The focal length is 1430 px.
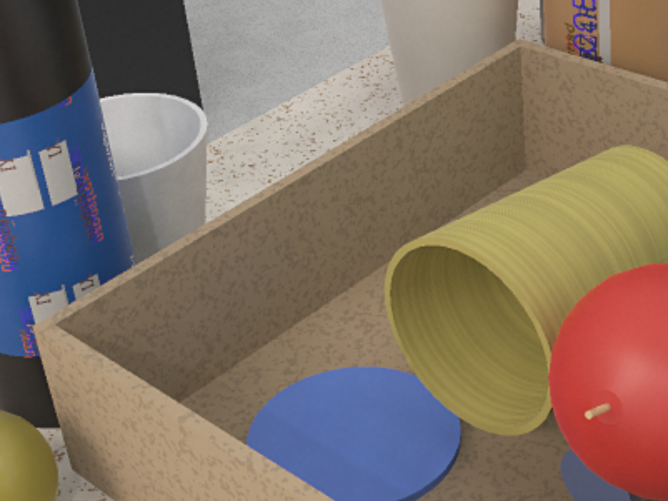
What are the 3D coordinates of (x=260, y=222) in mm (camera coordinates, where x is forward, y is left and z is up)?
(621, 32, 12)

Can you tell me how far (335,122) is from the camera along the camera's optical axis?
0.826 meters

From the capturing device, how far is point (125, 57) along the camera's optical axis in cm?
199.6

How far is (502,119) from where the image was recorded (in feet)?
2.372

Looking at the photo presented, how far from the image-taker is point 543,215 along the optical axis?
0.523m

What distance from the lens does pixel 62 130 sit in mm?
553

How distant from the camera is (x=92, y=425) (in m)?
0.559

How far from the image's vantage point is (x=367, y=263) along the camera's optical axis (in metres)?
0.684

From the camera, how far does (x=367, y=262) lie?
68.3 cm

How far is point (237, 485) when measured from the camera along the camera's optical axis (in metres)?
0.490
